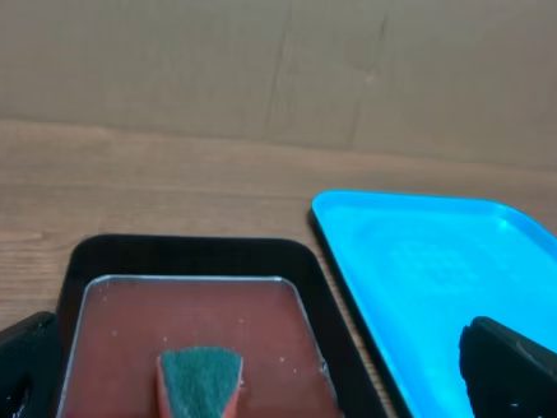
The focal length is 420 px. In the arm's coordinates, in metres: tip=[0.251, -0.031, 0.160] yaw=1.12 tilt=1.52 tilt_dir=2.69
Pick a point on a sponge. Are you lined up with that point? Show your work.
Sponge: at (198, 371)
Where the gripper would land if it went straight down: below the picture
Gap right in the picture ≈ -0.011 m
Gap up in the picture ≈ 0.095 m
Picture right, in the arm's axes = (cos(yaw), sin(yaw)) = (cos(1.12), sin(1.12)) = (0.436, 0.900)
Picture up, in the arm's axes = (-sin(yaw), cos(yaw)) = (-0.900, 0.436)
Move = gap right × picture right + gap up × picture up = -0.011 × (0.436, 0.900) + 0.095 × (-0.900, 0.436) = (-0.090, 0.032) m
Target = tip + move = (0.251, -0.031) + (-0.090, 0.032) = (0.161, 0.001) m
Distance to move = √((-0.090)² + 0.032²) = 0.096 m
Lined up (within 0.02 m)? 0.096 ≥ 0.02, so no
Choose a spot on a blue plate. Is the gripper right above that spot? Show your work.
Blue plate: at (446, 260)
Where the gripper would land if it went straight down: below the picture
Gap right in the picture ≈ 0.230 m
Gap up in the picture ≈ 0.284 m
Picture right, in the arm's axes = (cos(yaw), sin(yaw)) = (cos(1.12), sin(1.12)) = (0.436, 0.900)
Picture up, in the arm's axes = (-sin(yaw), cos(yaw)) = (-0.900, 0.436)
Move = gap right × picture right + gap up × picture up = 0.230 × (0.436, 0.900) + 0.284 × (-0.900, 0.436) = (-0.155, 0.331) m
Target = tip + move = (0.251, -0.031) + (-0.155, 0.331) = (0.096, 0.300) m
Distance to move = √((-0.155)² + 0.331²) = 0.365 m
Lined up (within 0.02 m)? 0.365 ≥ 0.02, so no
